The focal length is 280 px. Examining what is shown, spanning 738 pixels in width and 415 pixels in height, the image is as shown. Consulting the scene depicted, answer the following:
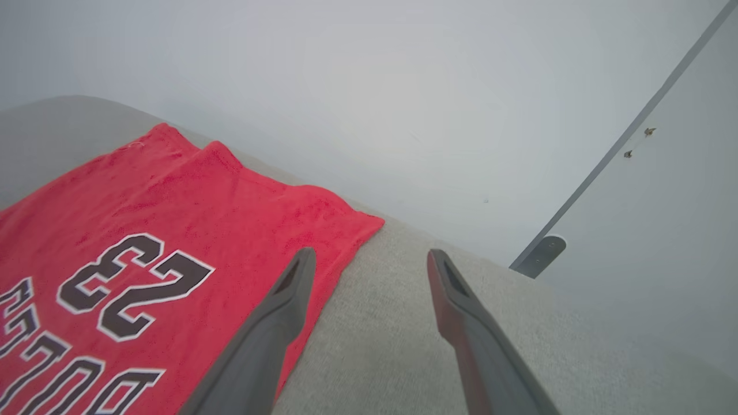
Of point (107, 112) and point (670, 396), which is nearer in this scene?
point (670, 396)

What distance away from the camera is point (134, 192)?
0.951 ft

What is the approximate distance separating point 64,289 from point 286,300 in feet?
0.823

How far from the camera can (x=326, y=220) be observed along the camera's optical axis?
305 mm

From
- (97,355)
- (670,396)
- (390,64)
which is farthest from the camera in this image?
(390,64)

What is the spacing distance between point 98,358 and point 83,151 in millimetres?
276

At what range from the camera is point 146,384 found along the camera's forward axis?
0.579 feet

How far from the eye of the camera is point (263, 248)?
0.267 meters

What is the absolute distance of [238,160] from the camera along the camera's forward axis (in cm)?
35.2

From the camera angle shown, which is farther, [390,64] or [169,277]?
[390,64]

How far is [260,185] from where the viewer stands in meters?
0.328

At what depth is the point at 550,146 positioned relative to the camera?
385 mm

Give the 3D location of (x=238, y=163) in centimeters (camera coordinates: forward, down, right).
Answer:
(34.8, -5.4, -15.7)

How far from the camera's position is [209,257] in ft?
0.822

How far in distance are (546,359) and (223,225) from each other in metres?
0.316

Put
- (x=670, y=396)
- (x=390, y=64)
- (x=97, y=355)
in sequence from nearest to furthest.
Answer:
1. (x=97, y=355)
2. (x=670, y=396)
3. (x=390, y=64)

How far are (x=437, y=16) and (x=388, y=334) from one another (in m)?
0.352

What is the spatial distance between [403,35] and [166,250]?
360 millimetres

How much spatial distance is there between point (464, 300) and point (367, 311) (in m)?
0.172

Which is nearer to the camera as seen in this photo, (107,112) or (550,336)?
(550,336)

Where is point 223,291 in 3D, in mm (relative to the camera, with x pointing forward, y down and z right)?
(230, 68, -116)

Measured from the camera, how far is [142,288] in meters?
0.221

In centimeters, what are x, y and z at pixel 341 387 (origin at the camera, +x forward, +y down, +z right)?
(19.8, 12.6, -1.9)
